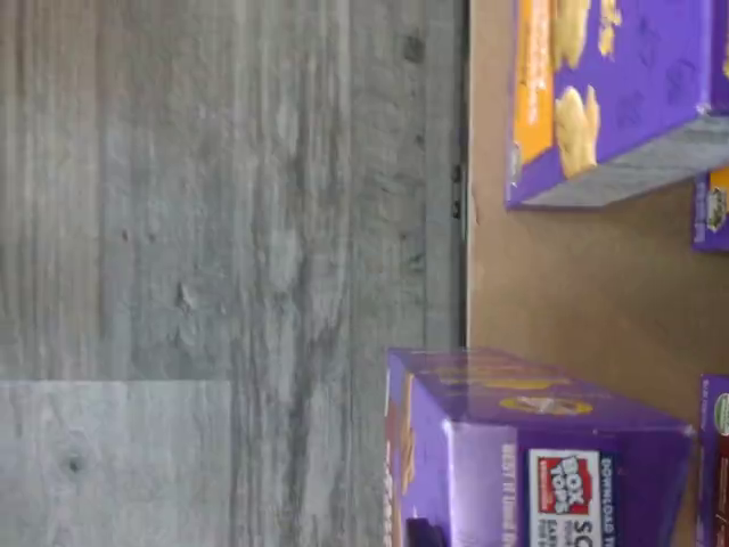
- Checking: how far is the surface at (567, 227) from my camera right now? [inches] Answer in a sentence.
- The z-distance from the camera to the surface at (567, 227) is 14.7 in.
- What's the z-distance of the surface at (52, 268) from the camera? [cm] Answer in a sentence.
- The range from the camera to the surface at (52, 268) is 42.5 cm.
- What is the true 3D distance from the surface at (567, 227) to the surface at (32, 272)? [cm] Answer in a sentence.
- Measured in 3D, the distance from the surface at (567, 227) to the surface at (32, 272) is 32.0 cm.
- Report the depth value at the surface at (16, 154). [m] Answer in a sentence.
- The camera sees the surface at (16, 154) at a depth of 0.424 m.
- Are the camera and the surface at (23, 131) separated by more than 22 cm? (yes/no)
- Yes.
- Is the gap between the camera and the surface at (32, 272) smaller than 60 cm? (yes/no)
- Yes.
